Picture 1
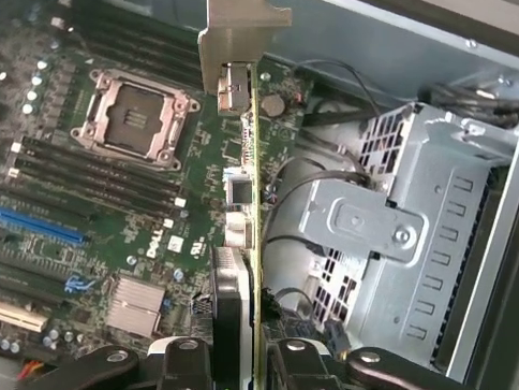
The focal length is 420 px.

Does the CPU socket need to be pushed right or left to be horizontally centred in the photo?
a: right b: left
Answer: a: right
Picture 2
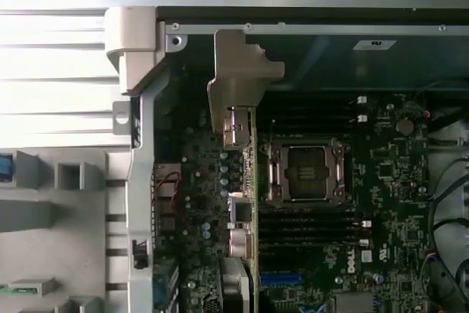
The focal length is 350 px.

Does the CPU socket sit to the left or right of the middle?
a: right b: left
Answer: a: right
